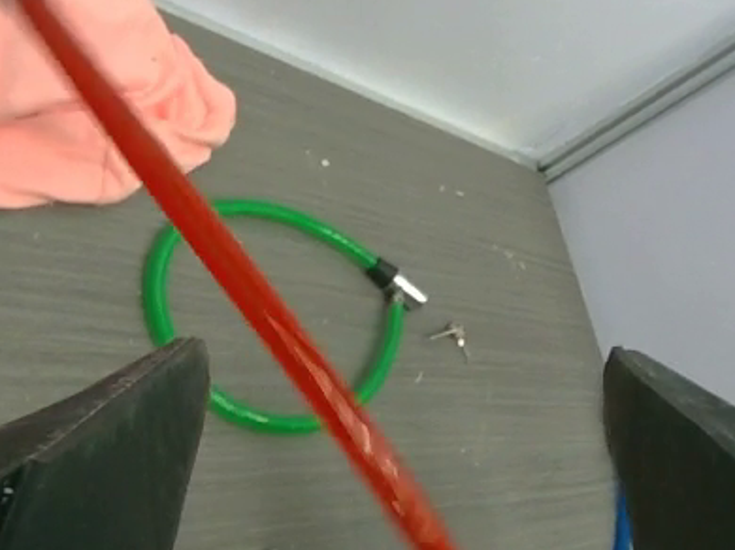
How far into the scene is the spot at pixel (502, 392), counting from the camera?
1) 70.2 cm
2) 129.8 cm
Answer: 1) 70.2 cm
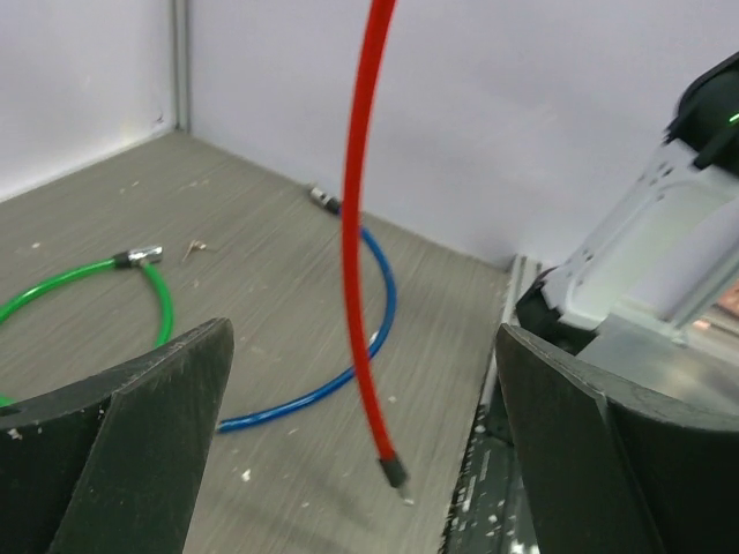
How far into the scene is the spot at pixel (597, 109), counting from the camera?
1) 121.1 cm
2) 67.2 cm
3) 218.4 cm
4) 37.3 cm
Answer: 2) 67.2 cm
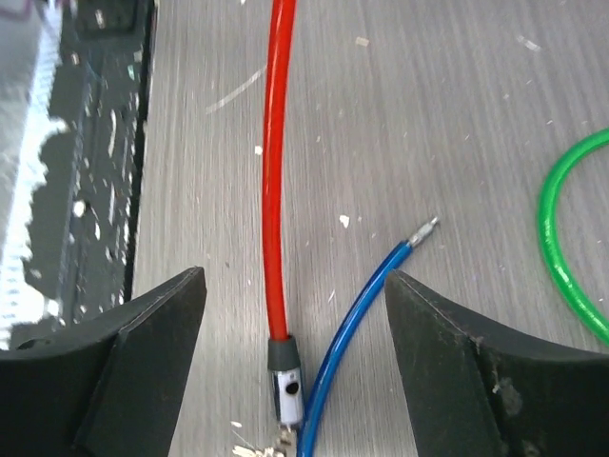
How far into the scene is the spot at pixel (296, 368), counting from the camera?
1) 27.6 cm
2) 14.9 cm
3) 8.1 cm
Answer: 1) 27.6 cm
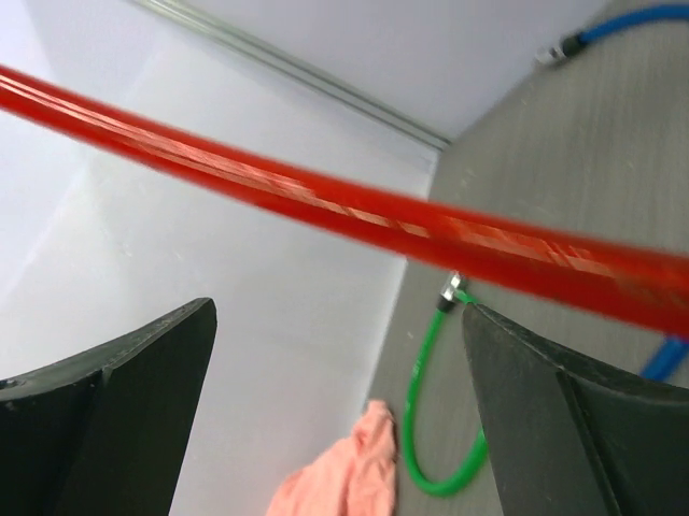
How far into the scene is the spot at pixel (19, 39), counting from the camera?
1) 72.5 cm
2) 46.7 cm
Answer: 1) 72.5 cm
